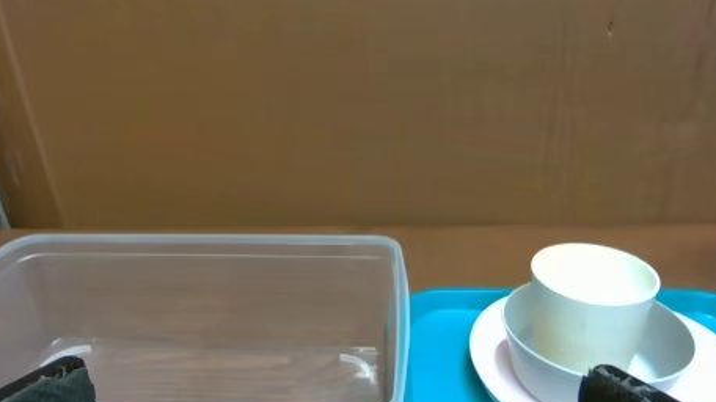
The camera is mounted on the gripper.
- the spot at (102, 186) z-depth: 0.67 m
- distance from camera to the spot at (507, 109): 0.58 m
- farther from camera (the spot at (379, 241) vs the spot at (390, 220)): The spot at (390, 220)
